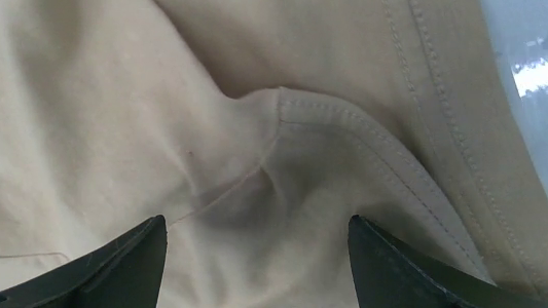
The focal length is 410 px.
**Question:** Within 2.7 cm, is the end effector aimed at the tan-beige cloth t-shirt seen at (257,85)? Return a boolean.
**Answer:** false

**Question:** How far forward until the jaws are level with the tan-beige cloth t-shirt seen at (257,85) (centimeters)? Reply in plain English.
**Answer:** In the gripper's forward direction, the gap from the tips to the tan-beige cloth t-shirt seen at (257,85) measures 3.5 cm.

